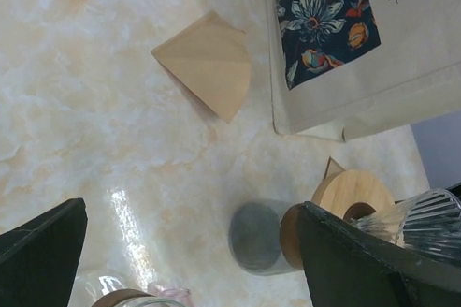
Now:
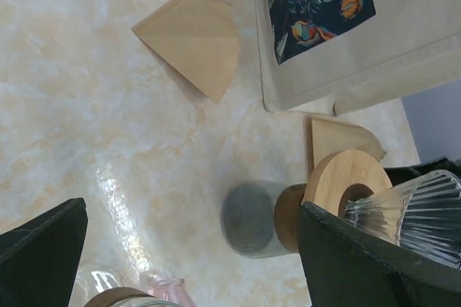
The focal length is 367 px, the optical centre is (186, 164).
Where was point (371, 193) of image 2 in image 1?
[374, 211]
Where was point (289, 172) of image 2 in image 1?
[297, 194]
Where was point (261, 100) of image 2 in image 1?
[271, 123]
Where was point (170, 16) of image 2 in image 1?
[187, 41]
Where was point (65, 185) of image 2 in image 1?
[82, 193]
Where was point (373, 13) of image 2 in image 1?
[378, 43]
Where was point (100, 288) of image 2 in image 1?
[106, 291]
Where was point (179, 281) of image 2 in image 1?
[185, 291]
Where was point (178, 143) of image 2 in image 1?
[189, 159]
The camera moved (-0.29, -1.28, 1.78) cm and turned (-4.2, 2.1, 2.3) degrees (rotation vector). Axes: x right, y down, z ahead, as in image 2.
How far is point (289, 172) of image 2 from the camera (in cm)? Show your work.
Same point in image 1: (297, 194)
Lens distortion: small
Without the rotation = (297, 194) rotated by (4.2, -2.1, -2.3) degrees = (283, 163)
Shift in y = 163 - 172 = -9 px, too small to triangulate
Estimated depth ~ 47.5 cm
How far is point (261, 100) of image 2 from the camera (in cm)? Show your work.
Same point in image 1: (271, 123)
Lens distortion: small
Without the rotation = (271, 123) rotated by (4.2, -2.1, -2.3) degrees = (256, 93)
Shift in y = 93 - 100 = -7 px, too small to triangulate
Estimated depth ~ 46.3 cm
